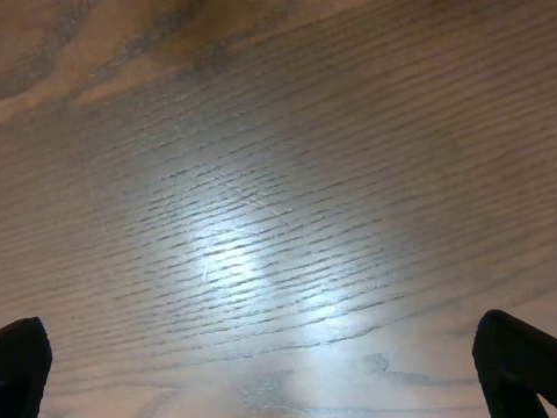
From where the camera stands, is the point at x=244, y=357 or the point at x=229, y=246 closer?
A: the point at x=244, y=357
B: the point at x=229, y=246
B
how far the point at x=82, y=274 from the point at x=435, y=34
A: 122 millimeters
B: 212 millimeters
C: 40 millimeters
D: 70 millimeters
B
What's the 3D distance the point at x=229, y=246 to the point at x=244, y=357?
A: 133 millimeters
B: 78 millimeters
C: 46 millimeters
B
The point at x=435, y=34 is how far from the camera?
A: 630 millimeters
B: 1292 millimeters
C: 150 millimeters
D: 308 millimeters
C
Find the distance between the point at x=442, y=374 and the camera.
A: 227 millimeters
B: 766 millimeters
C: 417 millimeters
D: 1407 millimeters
A
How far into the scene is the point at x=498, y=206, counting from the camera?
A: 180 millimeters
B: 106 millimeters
A
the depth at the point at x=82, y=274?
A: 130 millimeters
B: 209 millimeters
B
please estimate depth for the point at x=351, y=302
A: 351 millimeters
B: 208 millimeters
B
